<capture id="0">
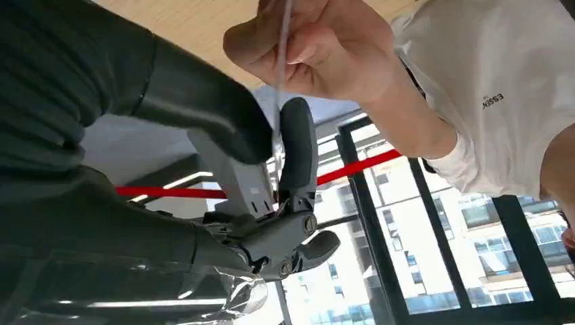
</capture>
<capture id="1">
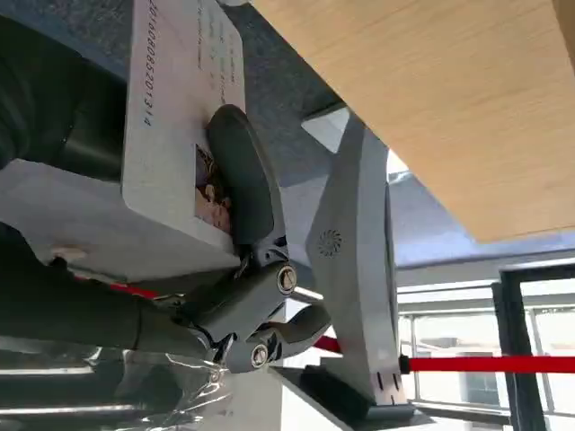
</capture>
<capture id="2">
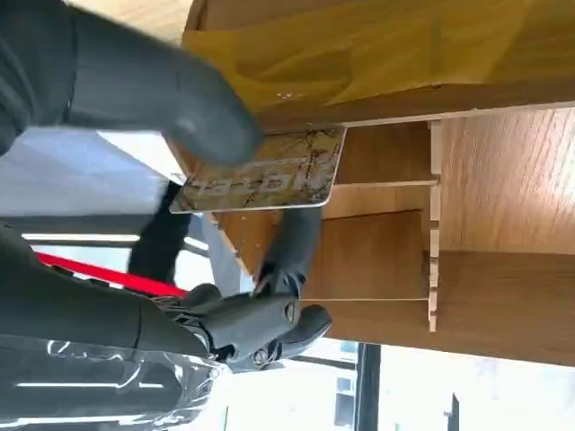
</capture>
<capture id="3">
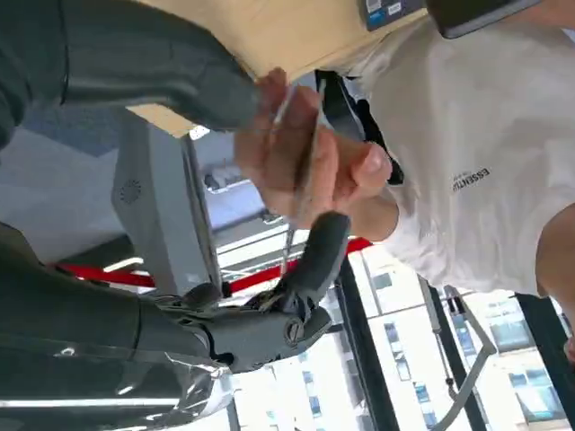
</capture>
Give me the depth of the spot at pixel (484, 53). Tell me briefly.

Somewhere near 0.650 m.

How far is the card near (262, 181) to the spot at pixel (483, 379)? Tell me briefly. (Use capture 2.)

Around 0.806 m.

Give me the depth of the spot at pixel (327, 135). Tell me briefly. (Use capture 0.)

Looks like 2.711 m.

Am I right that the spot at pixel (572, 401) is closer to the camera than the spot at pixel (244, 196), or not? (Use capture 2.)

No

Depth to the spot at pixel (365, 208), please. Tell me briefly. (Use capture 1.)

About 1.143 m.

